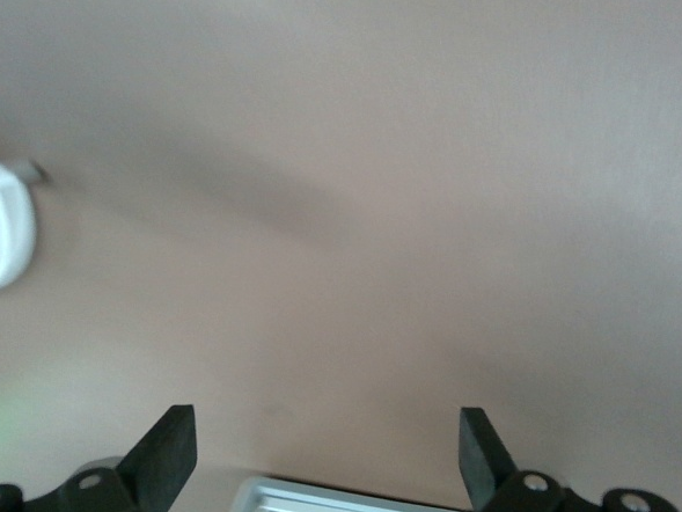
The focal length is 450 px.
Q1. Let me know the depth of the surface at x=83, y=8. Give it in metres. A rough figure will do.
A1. 0.30

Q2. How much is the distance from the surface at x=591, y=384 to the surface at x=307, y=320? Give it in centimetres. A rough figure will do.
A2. 23

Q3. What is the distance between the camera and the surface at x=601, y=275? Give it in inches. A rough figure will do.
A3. 12

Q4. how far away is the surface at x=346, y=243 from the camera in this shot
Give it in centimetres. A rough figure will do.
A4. 33

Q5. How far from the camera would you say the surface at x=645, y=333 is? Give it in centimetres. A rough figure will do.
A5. 32

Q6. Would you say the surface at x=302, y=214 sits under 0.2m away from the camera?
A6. No

